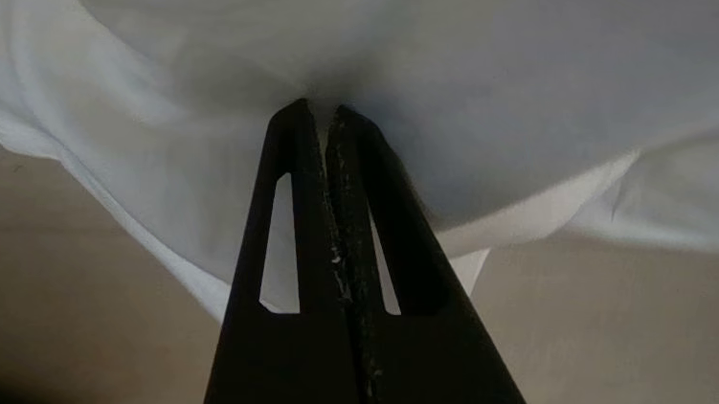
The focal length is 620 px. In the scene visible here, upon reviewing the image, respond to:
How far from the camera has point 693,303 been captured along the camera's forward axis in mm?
545

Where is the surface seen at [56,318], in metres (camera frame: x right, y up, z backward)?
(-0.256, -0.099, -0.501)

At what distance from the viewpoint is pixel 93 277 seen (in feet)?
1.627

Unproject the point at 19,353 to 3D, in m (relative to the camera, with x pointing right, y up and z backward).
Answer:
(-0.290, -0.130, -0.505)

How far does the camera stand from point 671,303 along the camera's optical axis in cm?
54.0

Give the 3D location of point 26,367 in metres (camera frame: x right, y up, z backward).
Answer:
(-0.286, -0.142, -0.509)

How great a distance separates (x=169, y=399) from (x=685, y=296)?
1.438 feet

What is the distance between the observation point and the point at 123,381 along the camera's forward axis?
52.8 cm

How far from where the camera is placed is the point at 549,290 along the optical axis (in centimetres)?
49.2

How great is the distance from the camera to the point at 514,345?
51.9cm

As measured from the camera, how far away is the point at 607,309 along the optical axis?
52.4 centimetres

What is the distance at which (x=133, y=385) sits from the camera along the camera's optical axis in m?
0.530

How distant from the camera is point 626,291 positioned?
52.3 centimetres
